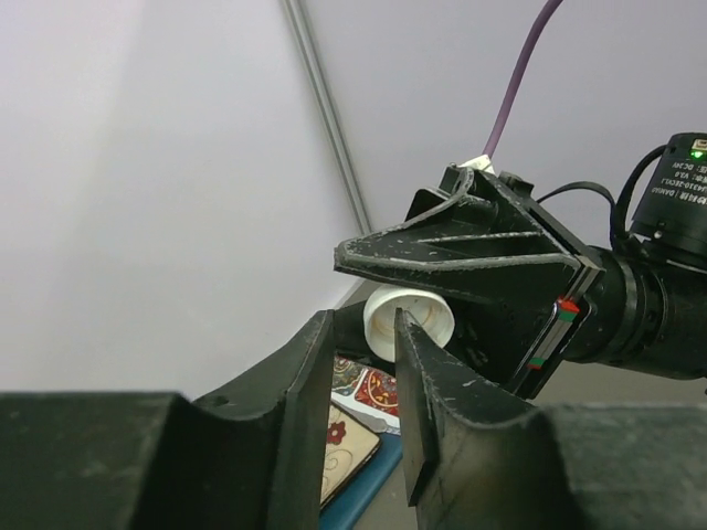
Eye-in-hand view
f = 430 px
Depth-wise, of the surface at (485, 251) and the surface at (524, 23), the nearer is the surface at (485, 251).
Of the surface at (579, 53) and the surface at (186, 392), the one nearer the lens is the surface at (579, 53).
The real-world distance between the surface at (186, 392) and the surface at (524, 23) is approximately 0.787 metres.
